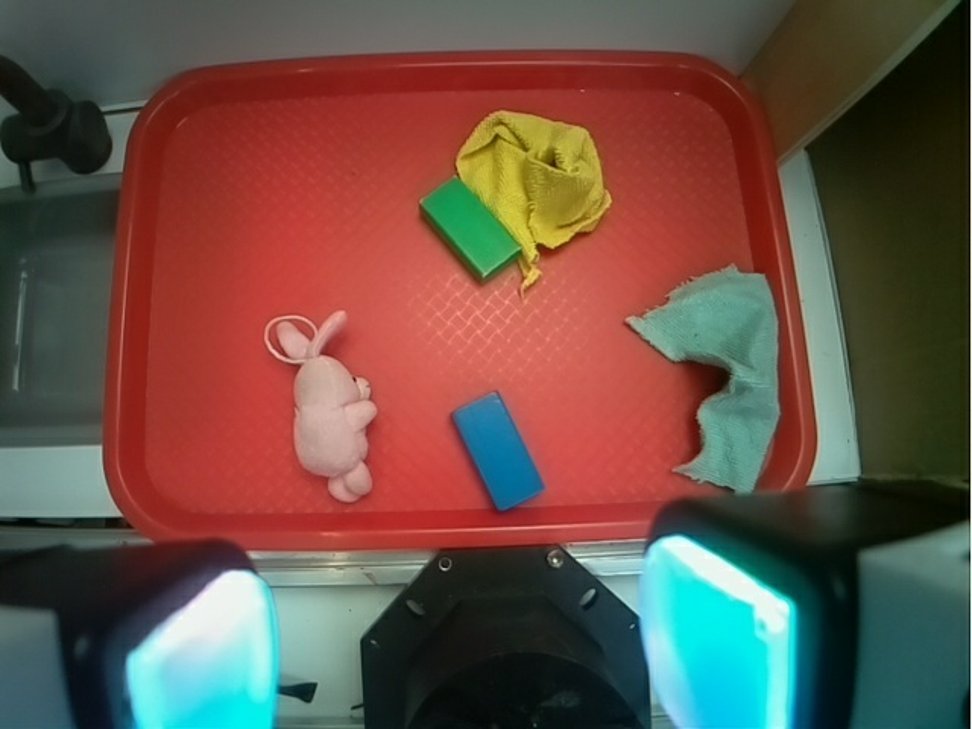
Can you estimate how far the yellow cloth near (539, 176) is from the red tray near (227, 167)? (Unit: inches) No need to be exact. 8
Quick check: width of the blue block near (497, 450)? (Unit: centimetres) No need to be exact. 3
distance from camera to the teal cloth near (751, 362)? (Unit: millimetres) 278
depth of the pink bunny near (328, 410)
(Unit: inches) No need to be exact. 10
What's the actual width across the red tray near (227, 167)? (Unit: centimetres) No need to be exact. 41
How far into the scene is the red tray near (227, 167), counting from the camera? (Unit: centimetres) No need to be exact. 30
